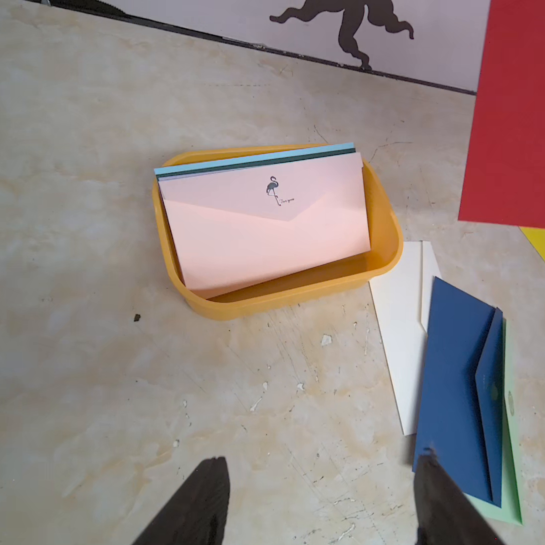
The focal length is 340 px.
The TCP reaches the pale green envelope seen at (508, 513) after a tool-frame translation of 20 centimetres to the right, 27 centimetres down and 15 centimetres forward.
The forward distance from the fingertips along the tool axis to the navy envelope seen at (461, 423) is 20 centimetres.
The along-axis distance from the fingertips to the pale pink envelope seen at (255, 228) works out to 26 centimetres.
For the fingers to line up with the pale pink envelope seen at (255, 228), the hand should shift 6 centimetres to the left.
The off-center distance of the navy envelope seen at (461, 423) from the gripper centerline is 16 centimetres to the right.
